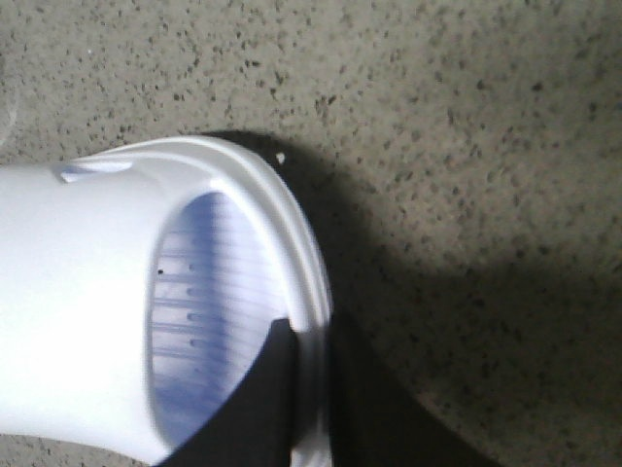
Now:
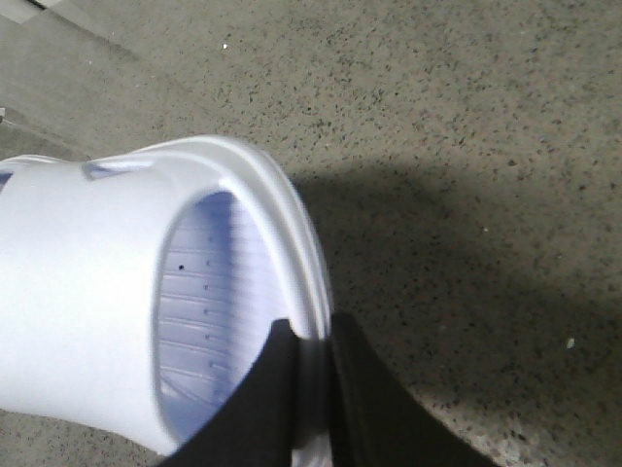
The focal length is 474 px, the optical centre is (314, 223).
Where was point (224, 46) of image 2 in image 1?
out of view
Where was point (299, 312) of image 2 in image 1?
moved
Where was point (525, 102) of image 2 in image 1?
out of view
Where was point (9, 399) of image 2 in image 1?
out of view
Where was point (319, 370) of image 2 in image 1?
on the gripper
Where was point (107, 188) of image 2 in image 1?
moved
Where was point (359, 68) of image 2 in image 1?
out of view
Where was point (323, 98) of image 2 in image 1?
out of view
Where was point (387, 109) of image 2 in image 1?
out of view
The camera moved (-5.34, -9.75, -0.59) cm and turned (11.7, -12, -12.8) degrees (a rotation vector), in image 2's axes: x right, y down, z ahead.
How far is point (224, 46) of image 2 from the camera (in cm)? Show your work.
Match in image 1: out of view, so can't triangulate
Estimated depth ≈ 40.1 cm
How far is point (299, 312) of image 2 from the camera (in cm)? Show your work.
Match in image 1: it moved, so can't triangulate
Estimated depth ≈ 10.6 cm
